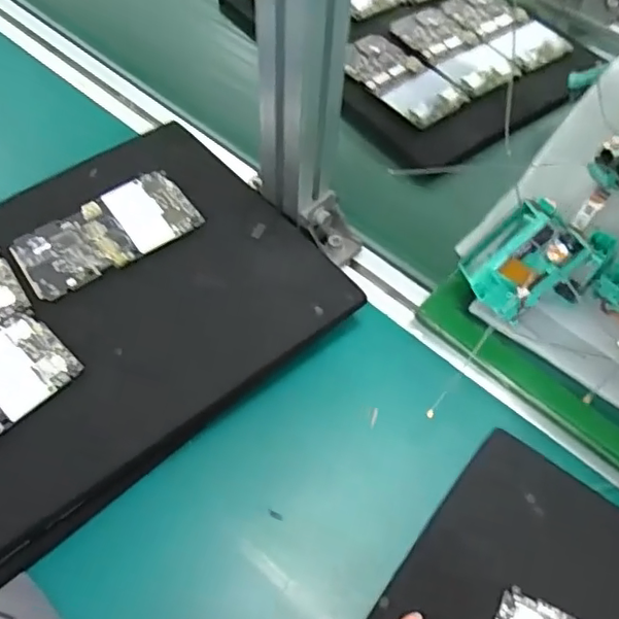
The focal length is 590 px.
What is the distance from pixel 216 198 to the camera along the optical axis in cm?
46.6

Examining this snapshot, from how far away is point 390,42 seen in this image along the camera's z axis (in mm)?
630

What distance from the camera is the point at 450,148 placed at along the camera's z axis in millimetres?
573

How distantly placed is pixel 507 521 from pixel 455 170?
0.34 meters

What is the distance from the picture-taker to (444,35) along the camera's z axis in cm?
64.1

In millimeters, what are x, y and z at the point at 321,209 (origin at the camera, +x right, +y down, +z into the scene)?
(9, -76, 470)

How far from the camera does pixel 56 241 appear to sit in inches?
17.15

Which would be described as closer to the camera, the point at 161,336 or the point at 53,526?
the point at 53,526

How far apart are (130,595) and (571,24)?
0.72 metres

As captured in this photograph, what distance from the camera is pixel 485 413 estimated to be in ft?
1.34

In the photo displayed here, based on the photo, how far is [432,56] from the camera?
24.42 inches

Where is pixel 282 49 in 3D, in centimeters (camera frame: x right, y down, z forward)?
(-1.7, -15.0, 36.0)

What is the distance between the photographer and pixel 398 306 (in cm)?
46.9

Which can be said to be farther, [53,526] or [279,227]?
[279,227]

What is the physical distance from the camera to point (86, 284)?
1.376 feet

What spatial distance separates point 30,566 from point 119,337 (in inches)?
6.04

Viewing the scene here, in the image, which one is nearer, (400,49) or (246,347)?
(246,347)

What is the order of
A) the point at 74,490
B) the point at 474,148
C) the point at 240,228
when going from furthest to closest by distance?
the point at 474,148
the point at 240,228
the point at 74,490

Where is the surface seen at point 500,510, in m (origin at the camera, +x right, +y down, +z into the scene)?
(0.114, 0.121, 0.355)

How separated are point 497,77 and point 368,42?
0.435ft

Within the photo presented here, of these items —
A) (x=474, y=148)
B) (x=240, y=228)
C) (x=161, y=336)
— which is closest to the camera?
(x=161, y=336)

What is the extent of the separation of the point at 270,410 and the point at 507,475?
0.16 metres

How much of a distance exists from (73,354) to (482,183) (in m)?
0.39
